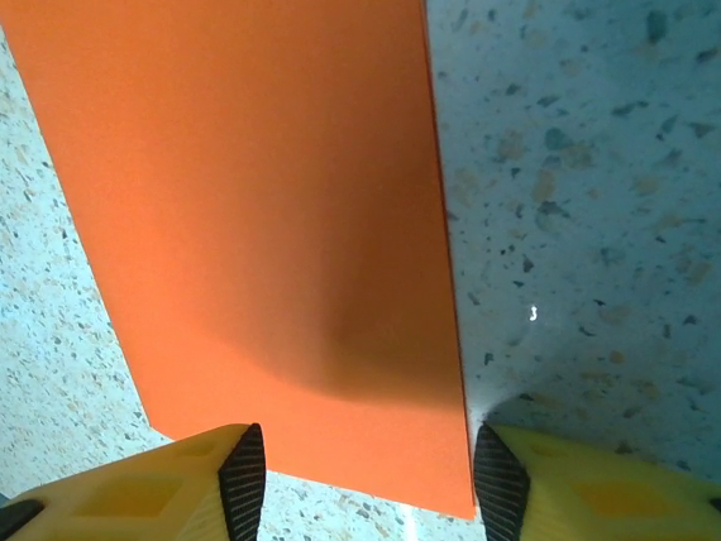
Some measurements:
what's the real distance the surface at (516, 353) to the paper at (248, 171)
5.7 cm.
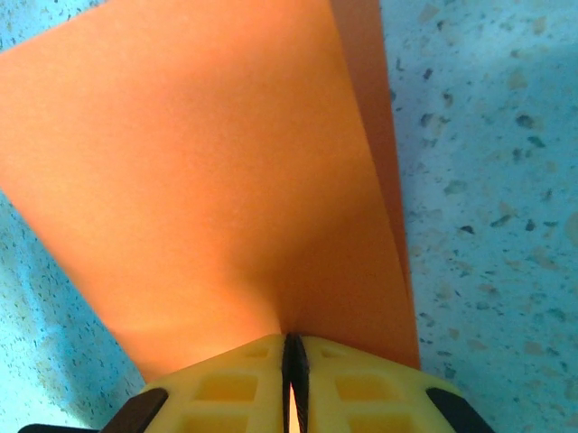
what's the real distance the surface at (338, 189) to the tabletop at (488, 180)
2.7 cm.
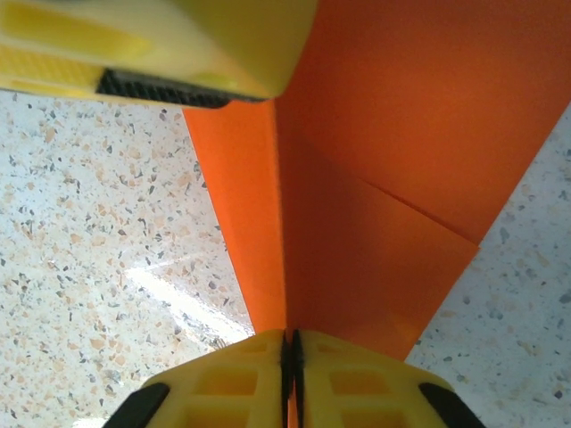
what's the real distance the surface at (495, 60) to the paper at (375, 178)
4.5 cm.
